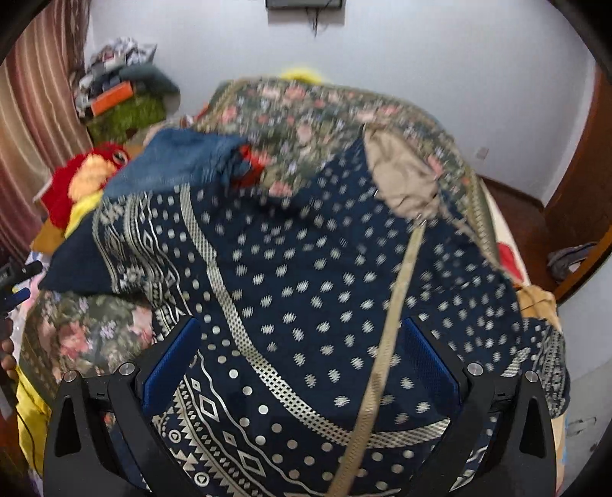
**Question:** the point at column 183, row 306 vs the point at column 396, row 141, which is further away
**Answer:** The point at column 396, row 141

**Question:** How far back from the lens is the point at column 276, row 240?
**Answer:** 26.6 centimetres

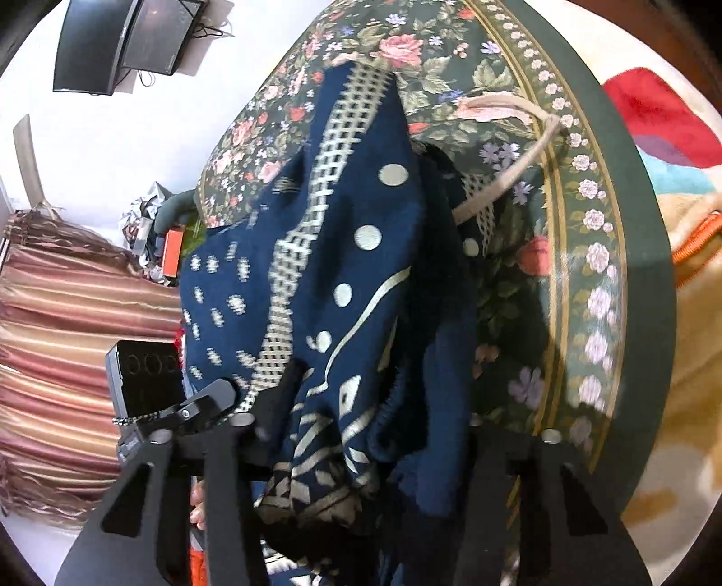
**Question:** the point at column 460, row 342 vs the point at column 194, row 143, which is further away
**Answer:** The point at column 194, row 143

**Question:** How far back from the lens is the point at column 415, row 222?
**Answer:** 7.6 centimetres

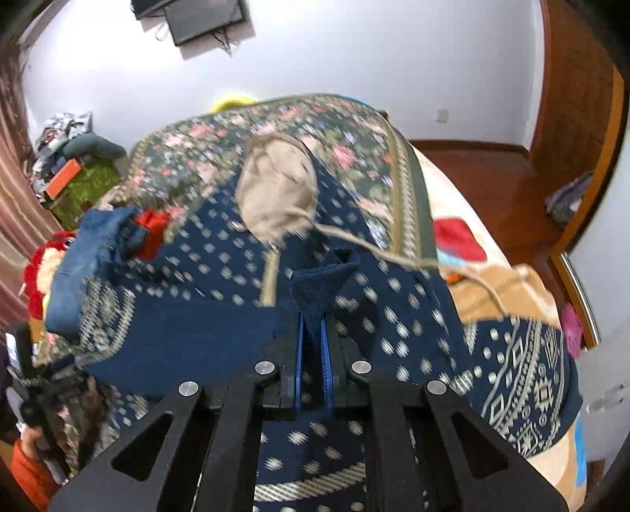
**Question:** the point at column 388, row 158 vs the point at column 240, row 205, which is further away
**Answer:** The point at column 388, row 158

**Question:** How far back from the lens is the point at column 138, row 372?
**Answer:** 21.0 centimetres

